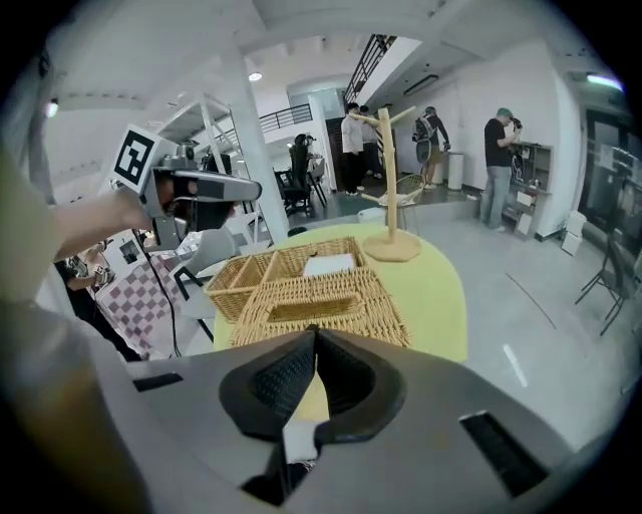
Q: Depth reading at pixel <261, 175>? Reply in plain English.
A: From where the picture was taken, pixel <261, 175> is about 1.52 m away.
Q: How long would a straight line from pixel <261, 175> to pixel <262, 240> be? Reply in plain English.
A: The distance of pixel <261, 175> from pixel <262, 240> is about 0.95 m.
Q: Give the depth of pixel <349, 245> relative to the camera. Reply in plain English.
A: Pixel <349, 245> has a depth from the camera of 0.32 m.
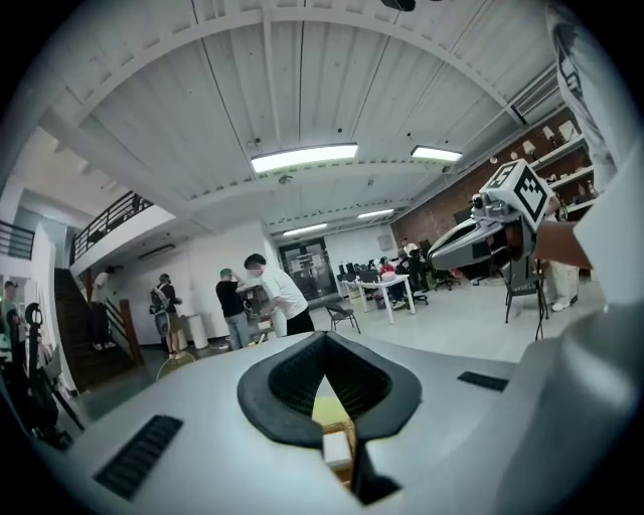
Q: Depth reading at pixel <344, 197>? Reply in plain English.
A: From where the picture was taken, pixel <344, 197> is about 3.64 m away.
Q: How long would a straight line from pixel <236, 215> to pixel <312, 218> be? Reply in plain English.
A: The distance of pixel <236, 215> from pixel <312, 218> is about 1.99 m.
Q: Give the depth of pixel <212, 232> relative to the camera. Reply in plain English.
A: Pixel <212, 232> has a depth from the camera of 3.10 m.
